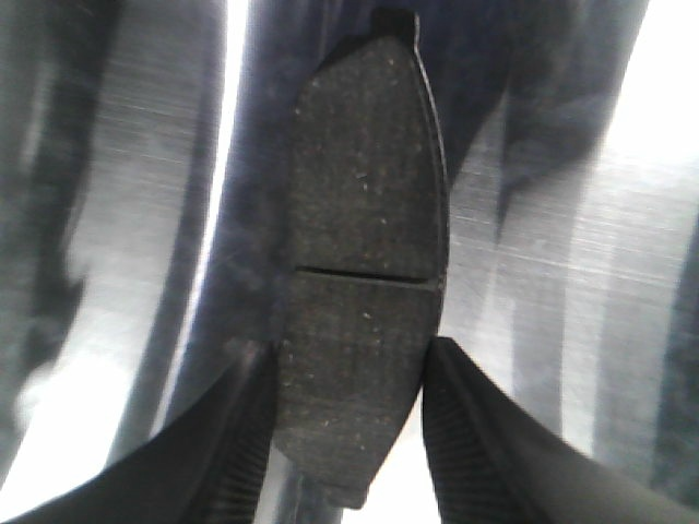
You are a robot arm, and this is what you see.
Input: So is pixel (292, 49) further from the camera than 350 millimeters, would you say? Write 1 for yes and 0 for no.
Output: 0
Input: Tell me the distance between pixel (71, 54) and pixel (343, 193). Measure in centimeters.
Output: approx. 12.1 centimeters
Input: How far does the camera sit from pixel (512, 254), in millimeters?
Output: approx. 177 millimeters
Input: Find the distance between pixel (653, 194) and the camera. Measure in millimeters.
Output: approx. 166 millimeters
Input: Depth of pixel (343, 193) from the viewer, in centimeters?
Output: approx. 11.3 centimeters
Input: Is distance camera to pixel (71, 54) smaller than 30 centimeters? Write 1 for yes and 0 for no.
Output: 1
